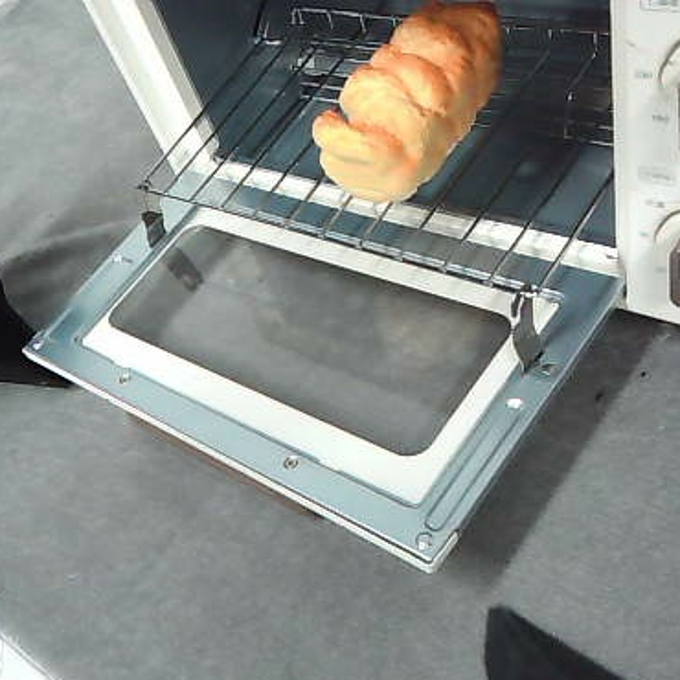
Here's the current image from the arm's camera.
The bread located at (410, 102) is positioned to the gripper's right.
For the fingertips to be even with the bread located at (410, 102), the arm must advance 297 millimeters.
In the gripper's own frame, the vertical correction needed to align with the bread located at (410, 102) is 78 millimeters up.
